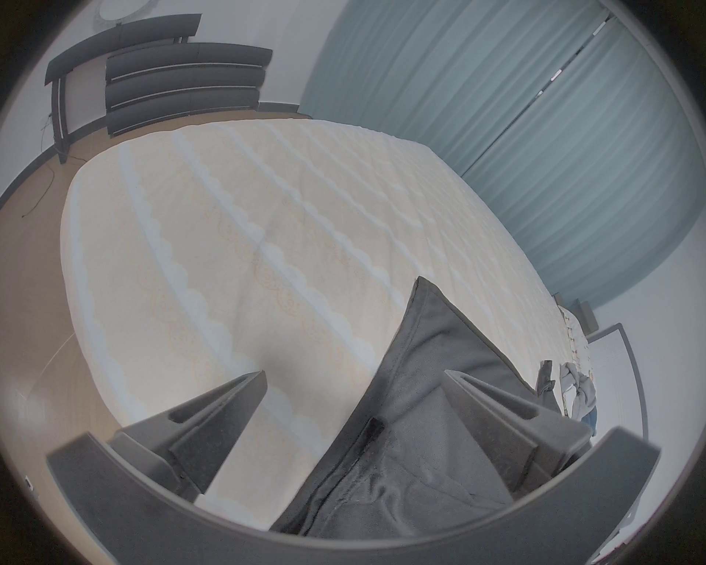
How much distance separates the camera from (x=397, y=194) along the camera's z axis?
0.343 meters

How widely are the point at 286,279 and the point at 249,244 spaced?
47 millimetres

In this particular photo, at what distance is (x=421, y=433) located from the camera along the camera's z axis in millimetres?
134

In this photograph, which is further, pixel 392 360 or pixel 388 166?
pixel 388 166

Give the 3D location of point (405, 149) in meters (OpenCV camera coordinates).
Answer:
(0.202, -0.513, 0.627)

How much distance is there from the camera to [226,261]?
0.444 ft

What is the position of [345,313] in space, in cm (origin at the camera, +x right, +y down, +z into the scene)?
(-0.6, 2.7, 16.6)

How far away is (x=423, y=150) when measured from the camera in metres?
0.833

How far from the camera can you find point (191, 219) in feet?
0.439

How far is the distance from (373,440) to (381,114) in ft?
6.171

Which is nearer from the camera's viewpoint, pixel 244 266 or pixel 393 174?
pixel 244 266

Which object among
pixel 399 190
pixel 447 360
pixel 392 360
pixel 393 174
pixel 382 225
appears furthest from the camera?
pixel 393 174

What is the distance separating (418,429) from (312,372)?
107 mm

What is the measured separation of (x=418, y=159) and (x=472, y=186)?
893mm

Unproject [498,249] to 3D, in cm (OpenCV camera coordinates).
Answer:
(50.1, -11.5, 55.0)

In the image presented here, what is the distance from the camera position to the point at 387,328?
179 millimetres

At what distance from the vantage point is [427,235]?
31.1cm

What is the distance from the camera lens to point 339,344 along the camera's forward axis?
0.149 metres

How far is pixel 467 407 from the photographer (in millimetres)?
66

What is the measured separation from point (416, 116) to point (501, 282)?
4.735 feet

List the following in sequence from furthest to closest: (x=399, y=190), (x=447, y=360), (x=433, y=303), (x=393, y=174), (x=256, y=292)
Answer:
(x=393, y=174), (x=399, y=190), (x=433, y=303), (x=447, y=360), (x=256, y=292)

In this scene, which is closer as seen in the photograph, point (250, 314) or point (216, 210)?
point (250, 314)

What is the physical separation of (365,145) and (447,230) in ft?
1.002
